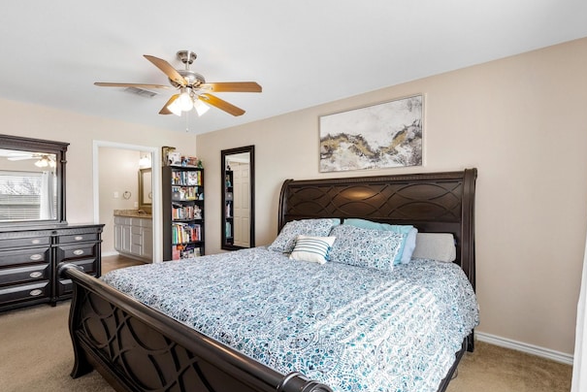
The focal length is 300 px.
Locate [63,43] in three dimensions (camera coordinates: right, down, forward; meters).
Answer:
(-1.74, -1.15, 2.24)

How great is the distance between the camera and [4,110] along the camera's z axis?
135 inches

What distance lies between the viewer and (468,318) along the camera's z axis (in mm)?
2177

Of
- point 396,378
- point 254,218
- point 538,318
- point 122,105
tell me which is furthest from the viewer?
point 254,218

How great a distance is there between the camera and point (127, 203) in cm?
663

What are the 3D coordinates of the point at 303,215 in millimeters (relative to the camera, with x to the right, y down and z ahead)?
(116, 243, 3664)

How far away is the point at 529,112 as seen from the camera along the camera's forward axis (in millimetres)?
2434

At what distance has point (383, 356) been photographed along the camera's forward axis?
45.3 inches

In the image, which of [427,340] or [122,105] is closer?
[427,340]

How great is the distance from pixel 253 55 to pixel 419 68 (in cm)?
149

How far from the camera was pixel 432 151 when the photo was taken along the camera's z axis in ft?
9.49

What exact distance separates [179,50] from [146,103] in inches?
61.5

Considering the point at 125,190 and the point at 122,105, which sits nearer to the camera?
the point at 122,105

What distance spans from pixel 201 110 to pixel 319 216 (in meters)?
1.75

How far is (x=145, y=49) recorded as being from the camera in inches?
91.7

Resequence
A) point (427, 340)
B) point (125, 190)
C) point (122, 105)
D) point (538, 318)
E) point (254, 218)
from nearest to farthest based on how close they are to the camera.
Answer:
point (427, 340)
point (538, 318)
point (122, 105)
point (254, 218)
point (125, 190)

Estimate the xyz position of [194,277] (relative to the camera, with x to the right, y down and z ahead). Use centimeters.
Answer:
(-68, 56, 203)

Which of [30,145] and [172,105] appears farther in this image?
[30,145]

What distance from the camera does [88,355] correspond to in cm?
202

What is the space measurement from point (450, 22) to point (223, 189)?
373cm

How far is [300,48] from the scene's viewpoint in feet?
7.83

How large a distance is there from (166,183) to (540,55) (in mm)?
4705

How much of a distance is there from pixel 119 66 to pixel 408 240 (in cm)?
295
